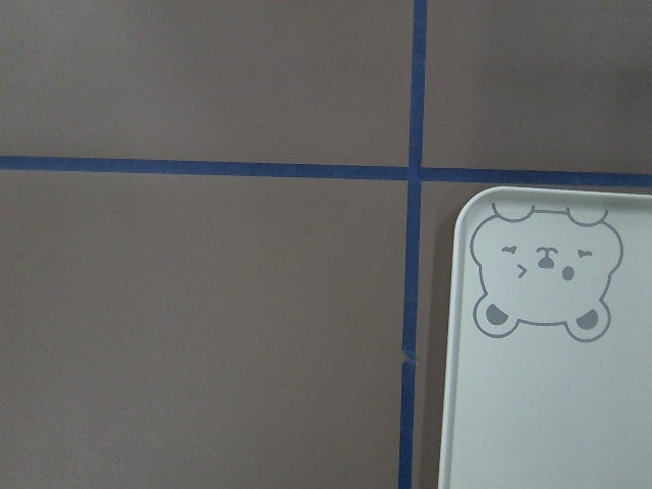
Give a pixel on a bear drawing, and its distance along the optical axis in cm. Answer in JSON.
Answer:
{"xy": [545, 270], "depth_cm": 34.9}

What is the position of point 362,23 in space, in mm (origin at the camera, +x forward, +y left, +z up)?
(344, -26, 162)

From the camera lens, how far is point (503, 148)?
0.347 meters

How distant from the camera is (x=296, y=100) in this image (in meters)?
0.346

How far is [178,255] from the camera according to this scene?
1.146 feet

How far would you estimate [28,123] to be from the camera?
0.347 m

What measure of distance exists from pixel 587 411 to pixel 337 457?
189 mm

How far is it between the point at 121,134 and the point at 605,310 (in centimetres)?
37.9

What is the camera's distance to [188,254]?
0.349m

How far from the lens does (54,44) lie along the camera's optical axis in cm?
34.5

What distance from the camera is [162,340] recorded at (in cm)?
35.1

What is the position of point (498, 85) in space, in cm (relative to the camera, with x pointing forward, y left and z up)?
(34.6, -12.6, 11.8)

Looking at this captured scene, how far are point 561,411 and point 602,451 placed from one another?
44mm

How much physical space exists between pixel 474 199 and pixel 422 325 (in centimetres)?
9.9

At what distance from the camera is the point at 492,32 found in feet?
1.130
